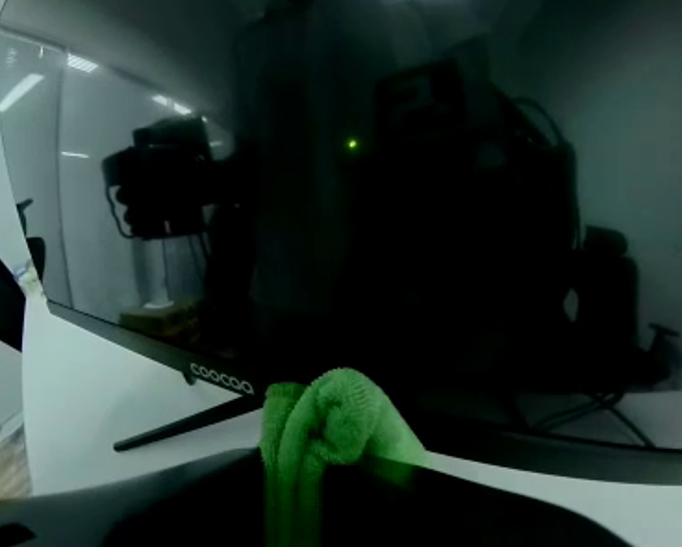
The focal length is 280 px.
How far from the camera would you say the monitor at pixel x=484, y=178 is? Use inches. Approx. 3.1 in.
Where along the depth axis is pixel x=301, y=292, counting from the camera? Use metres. Approx. 0.105 m.
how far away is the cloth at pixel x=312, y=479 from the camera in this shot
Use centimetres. Approx. 7.9 cm.
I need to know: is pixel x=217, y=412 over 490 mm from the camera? No.
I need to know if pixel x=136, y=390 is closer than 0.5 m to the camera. Yes.
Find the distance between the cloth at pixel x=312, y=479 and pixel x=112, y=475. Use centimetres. Approx. 26.2 cm.
